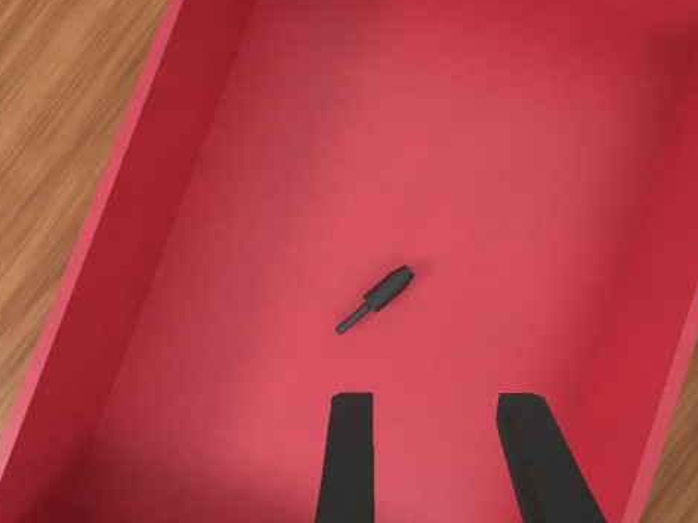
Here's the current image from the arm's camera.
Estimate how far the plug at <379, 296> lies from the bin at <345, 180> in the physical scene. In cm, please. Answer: I'd say 5.5 cm.
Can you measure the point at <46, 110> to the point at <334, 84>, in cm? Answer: Estimated: 13.6 cm.
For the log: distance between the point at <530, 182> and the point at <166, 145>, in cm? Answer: Around 15.3 cm, point to point.
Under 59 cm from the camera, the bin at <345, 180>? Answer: yes
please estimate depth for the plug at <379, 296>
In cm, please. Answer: About 22.8 cm.
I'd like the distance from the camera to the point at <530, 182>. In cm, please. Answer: Around 23.7 cm.
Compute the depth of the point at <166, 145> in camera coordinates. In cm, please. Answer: Estimated at 21.5 cm.
